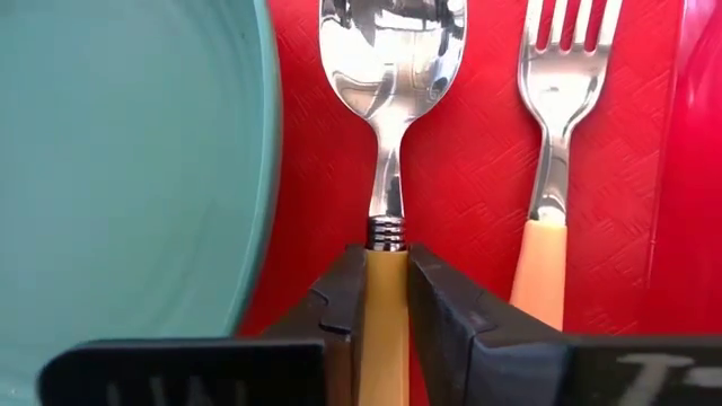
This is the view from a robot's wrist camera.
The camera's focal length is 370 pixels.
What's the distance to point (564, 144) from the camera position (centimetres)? Depth: 9.7cm.
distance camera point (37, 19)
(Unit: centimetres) Somewhere near 15.4cm.
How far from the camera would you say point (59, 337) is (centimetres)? Somewhere near 14.1cm.
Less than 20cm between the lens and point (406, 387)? yes
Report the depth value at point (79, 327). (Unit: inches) About 5.5in.
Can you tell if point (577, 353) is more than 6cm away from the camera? no
